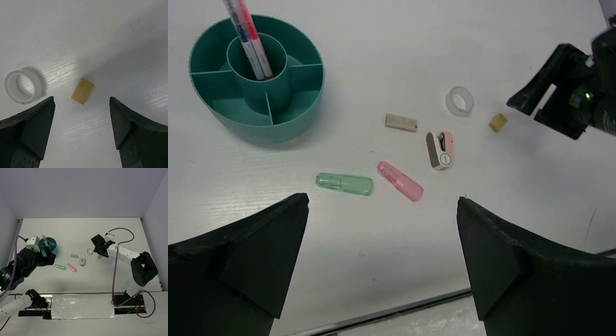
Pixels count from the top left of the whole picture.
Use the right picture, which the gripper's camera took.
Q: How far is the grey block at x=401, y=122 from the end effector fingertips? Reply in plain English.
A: Measured from the fingertips, the grey block at x=401, y=122 is 32.7 centimeters away.
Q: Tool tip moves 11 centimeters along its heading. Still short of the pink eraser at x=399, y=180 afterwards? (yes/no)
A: Yes
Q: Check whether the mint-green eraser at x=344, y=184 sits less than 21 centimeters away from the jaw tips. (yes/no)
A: No
